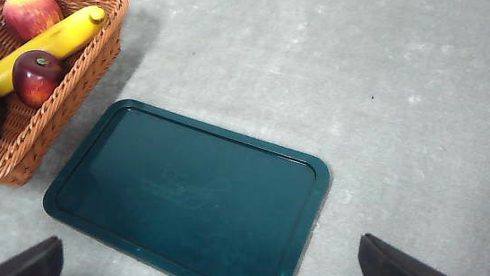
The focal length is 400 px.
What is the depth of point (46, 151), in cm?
46.8
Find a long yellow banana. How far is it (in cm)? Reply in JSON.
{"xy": [73, 33], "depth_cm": 48.0}
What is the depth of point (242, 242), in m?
0.37
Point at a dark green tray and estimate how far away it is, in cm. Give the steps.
Pixel: (214, 205)
Opposite edges: (155, 266), (221, 128)
Apparent size = √((221 - 155)² + (266 - 128)²) = 153 px
Actual size ≈ 16.1 cm
Depth = focal length · actual size / apparent size = 400 · 16.1 / 153 = 42.1 cm
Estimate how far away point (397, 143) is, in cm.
40.6
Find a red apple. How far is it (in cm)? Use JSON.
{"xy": [30, 9], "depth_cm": 50.6}
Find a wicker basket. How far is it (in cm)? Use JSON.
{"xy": [9, 161], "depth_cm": 39.2}
